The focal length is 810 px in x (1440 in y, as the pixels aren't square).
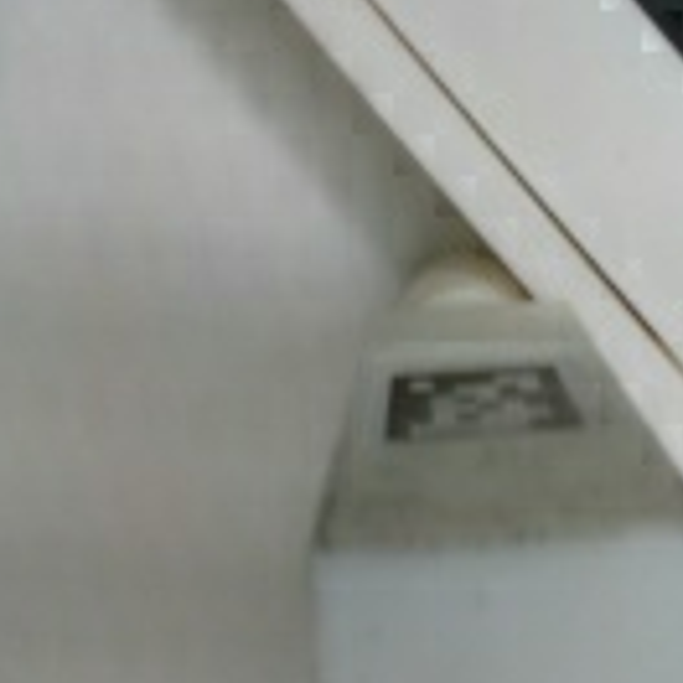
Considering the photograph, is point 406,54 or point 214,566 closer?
point 406,54

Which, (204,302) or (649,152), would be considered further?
(204,302)

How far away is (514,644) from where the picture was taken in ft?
0.189

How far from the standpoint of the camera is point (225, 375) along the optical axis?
0.156m

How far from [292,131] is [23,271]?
0.174 feet

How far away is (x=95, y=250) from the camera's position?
0.519ft

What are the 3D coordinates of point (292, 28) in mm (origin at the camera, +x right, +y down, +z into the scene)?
(-8, -31, 147)

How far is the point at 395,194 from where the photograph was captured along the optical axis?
147 mm

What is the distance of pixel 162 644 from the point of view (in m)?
0.165

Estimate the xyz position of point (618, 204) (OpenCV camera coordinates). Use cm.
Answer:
(4.0, -1.1, 11.5)

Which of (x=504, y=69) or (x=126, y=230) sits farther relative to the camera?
(x=126, y=230)

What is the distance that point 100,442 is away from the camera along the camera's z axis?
16.2cm

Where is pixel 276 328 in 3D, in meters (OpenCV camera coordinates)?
(-0.012, -0.001, 0.153)

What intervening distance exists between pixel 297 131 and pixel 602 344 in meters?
0.059

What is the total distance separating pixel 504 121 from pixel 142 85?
0.069 m

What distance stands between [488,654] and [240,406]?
0.338 ft

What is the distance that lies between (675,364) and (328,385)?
0.208 ft

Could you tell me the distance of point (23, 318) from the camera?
162mm

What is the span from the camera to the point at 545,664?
58mm

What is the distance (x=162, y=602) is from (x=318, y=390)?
39 mm

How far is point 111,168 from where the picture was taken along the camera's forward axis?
156 millimetres
